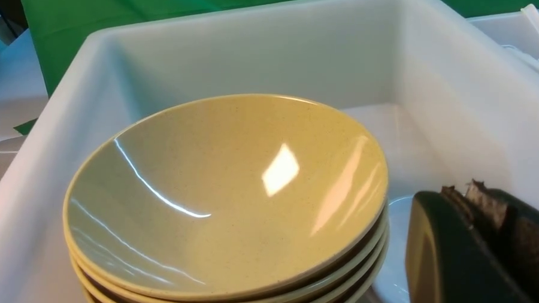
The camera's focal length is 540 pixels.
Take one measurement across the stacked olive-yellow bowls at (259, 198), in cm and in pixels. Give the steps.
True size ≈ 19.9 cm
Opposite edges: (64, 198), (386, 198)
Size in pixels = 386 − 64 = 322 px
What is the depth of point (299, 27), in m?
0.643
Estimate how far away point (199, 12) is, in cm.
69.3
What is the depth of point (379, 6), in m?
0.634
